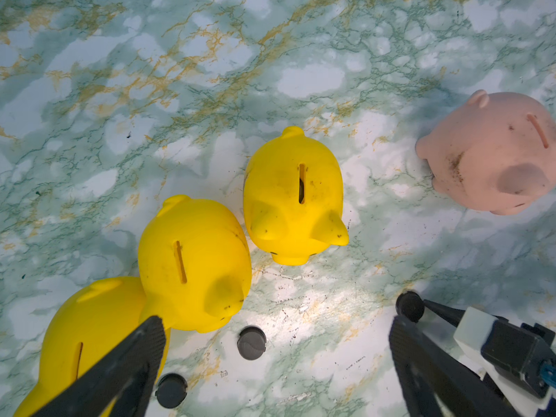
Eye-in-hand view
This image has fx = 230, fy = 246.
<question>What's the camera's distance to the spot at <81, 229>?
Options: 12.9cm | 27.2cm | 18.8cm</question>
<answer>27.2cm</answer>
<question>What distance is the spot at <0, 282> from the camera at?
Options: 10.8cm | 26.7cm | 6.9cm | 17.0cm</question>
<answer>26.7cm</answer>
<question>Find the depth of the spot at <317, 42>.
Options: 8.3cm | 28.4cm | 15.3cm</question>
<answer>28.4cm</answer>
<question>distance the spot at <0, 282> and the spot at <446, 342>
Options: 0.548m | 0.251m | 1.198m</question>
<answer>0.548m</answer>
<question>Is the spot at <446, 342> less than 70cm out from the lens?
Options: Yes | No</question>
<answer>Yes</answer>
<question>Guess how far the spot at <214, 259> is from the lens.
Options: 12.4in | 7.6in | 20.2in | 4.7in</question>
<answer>7.6in</answer>
